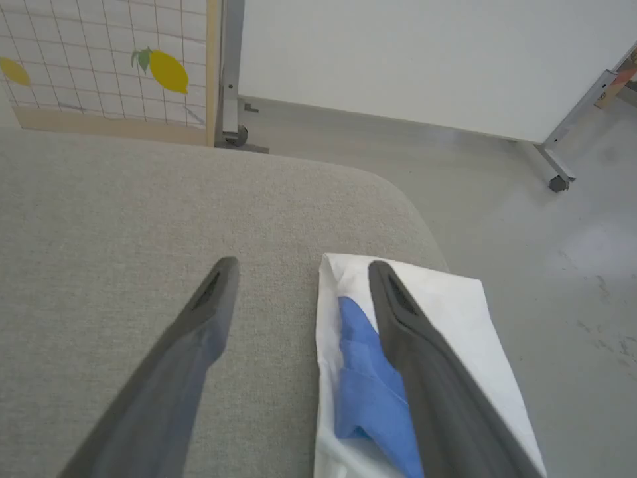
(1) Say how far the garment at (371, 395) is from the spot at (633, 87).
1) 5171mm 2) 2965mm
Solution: 2
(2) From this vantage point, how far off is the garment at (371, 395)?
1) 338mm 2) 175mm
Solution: 2
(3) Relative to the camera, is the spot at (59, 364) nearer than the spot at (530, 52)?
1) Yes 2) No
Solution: 1
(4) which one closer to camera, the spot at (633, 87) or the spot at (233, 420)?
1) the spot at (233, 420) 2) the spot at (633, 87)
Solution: 1
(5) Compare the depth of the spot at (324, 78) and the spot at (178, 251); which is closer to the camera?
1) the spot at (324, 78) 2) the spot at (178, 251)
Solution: 2
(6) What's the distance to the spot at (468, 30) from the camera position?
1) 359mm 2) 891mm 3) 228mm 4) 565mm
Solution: 2
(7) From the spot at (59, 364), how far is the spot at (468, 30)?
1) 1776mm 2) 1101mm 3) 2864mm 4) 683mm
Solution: 2
